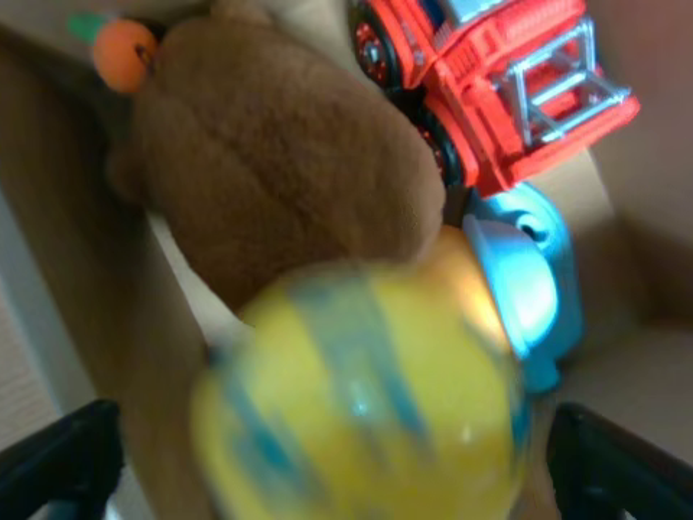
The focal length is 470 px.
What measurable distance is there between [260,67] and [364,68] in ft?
0.26

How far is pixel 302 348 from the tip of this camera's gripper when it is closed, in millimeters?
18

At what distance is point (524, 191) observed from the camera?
0.611ft

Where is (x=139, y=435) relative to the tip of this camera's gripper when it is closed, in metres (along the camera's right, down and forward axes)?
(-0.046, 0.009, 0.016)

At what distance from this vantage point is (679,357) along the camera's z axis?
165 millimetres

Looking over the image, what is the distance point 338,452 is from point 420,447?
1.6 centimetres

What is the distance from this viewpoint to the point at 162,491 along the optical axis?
109 millimetres

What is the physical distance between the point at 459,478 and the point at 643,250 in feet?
0.49

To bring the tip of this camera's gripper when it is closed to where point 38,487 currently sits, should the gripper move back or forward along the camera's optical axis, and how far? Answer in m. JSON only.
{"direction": "back", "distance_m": 0.027}

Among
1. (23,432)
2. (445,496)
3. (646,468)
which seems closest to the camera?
(646,468)

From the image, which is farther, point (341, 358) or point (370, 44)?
point (370, 44)

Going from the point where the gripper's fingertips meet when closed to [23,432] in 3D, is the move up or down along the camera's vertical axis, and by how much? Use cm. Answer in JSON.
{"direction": "down", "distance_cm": 4.0}

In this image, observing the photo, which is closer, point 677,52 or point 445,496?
point 445,496

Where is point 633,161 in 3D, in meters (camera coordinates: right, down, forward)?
(0.106, -0.037, 0.176)

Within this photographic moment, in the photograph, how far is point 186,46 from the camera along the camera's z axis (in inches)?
4.78

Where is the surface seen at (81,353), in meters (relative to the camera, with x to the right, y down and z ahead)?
(-0.060, 0.021, 0.104)

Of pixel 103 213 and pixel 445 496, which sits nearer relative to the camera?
pixel 445 496

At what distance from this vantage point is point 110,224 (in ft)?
0.49

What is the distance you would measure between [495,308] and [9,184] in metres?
0.14

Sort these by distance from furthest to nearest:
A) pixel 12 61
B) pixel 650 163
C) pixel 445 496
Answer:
pixel 650 163 → pixel 12 61 → pixel 445 496

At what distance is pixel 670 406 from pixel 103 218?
0.18 m

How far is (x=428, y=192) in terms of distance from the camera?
131 mm

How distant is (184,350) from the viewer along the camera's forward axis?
16.5 cm

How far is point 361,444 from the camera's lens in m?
0.09

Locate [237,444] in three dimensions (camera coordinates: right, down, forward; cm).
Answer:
(-2.1, 3.6, 9.0)

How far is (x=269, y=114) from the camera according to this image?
0.11m

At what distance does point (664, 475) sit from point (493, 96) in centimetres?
11.1
